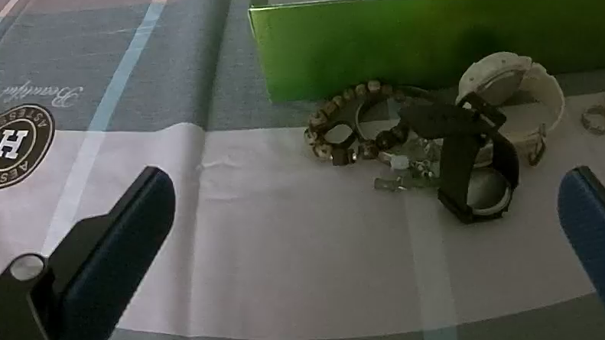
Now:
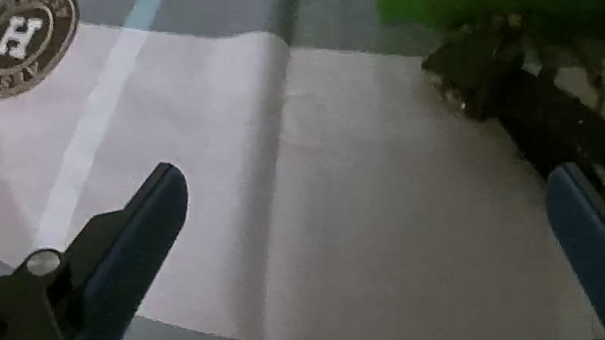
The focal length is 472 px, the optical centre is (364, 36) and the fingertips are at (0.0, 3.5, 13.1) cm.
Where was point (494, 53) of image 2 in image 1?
[357, 114]
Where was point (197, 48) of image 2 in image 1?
[140, 140]
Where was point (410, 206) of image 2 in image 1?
[293, 233]
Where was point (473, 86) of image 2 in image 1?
[339, 142]
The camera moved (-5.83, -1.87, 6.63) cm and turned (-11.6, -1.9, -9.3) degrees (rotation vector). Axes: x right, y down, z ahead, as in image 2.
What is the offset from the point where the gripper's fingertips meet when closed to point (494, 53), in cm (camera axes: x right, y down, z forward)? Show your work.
Match in image 1: (357, 114)
Lens distortion: small
Corrected for the turn = (357, 114) rotated by (11.6, 1.9, 9.3) degrees = (368, 17)
Disparity in x = 368 - 494 = -126 px
Pixels from centre = 368 - 364 = 4 px
Depth = (focal length * move right - pixels from centre * move ahead) / disparity = (472 * (-5.83) - 4 * 6.63) / (-126) = (-2751.76 - 26.52) / (-126) = -2778.28 / (-126) = 22.0 cm
Right of the camera = (x - centre x) * depth / focal length = (494 - 364) * 22.0 / 472 = 6.1 cm
Down from the camera = (y - centre y) * depth / focal length = (53 - 36) * 22.0 / 472 = 0.8 cm
Offset = (right, down, depth) - fingertips = (6.1, 0.8, 22.0) - (0.0, 3.5, 13.1) = (6.1, -2.7, 8.9) cm
Would closing now pinch that exact spot? no
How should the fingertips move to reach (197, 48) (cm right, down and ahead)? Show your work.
Match in image 1: (140, 140)
Lens distortion: too large to triangulate
Depth ~ 21.9 cm
Right of the camera ~ -8.1 cm
Down from the camera ~ 0.6 cm
Offset = (right, down, depth) - fingertips = (-8.1, 0.6, 21.9) - (0.0, 3.5, 13.1) = (-8.1, -2.9, 8.8) cm
Would closing now pinch that exact spot? no
